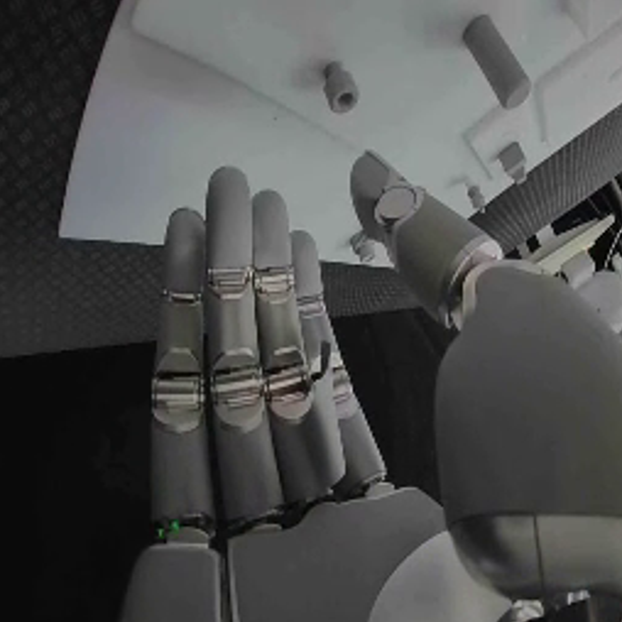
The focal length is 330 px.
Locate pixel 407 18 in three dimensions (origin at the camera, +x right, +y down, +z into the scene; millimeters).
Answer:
(34, -97, 110)

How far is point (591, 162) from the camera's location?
359 mm

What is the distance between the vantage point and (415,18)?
0.110m

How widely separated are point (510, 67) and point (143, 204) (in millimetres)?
187

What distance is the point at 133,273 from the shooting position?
0.735 feet

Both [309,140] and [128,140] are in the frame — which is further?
[309,140]

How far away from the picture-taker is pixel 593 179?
43.6 cm

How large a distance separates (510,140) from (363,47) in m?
0.185

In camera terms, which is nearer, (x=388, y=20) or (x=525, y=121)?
(x=388, y=20)

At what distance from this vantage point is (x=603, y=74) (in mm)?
168

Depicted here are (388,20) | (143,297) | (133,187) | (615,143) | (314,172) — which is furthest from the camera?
(615,143)

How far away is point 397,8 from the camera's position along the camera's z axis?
0.345ft

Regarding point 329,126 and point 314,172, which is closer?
point 329,126

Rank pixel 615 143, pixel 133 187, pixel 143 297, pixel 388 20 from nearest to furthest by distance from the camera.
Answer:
1. pixel 388 20
2. pixel 133 187
3. pixel 143 297
4. pixel 615 143

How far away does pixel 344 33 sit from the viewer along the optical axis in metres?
0.111

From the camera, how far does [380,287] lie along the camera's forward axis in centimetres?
48.0

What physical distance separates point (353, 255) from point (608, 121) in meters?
0.348

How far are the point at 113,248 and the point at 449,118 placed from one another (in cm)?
23.1

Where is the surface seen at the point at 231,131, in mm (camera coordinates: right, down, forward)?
(-40, -67, 148)

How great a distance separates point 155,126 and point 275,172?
0.074 metres

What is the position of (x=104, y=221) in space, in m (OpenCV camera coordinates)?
(-0.113, -0.036, 0.161)

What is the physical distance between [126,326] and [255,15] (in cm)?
24.3

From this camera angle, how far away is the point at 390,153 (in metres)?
0.200
